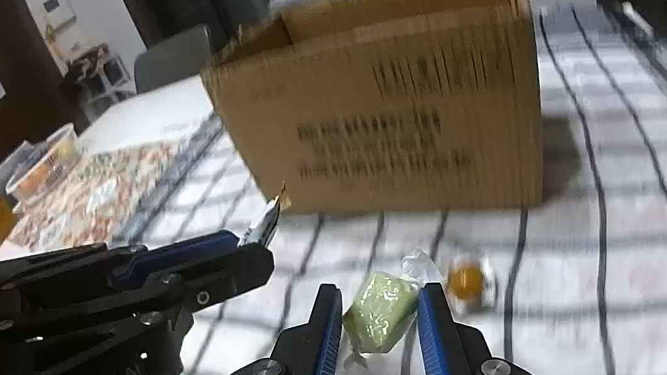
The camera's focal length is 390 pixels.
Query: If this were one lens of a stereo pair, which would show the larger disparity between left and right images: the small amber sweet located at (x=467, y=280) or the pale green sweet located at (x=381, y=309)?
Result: The pale green sweet
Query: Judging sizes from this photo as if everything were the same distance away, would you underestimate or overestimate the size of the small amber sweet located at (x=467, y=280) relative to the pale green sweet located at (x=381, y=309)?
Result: Underestimate
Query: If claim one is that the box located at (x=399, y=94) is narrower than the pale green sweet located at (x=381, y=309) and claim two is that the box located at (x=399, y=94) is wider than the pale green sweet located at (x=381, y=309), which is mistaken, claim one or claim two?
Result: Claim one
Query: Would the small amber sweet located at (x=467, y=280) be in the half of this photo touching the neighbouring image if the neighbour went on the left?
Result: No
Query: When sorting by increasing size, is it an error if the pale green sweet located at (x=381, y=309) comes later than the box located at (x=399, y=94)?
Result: Yes
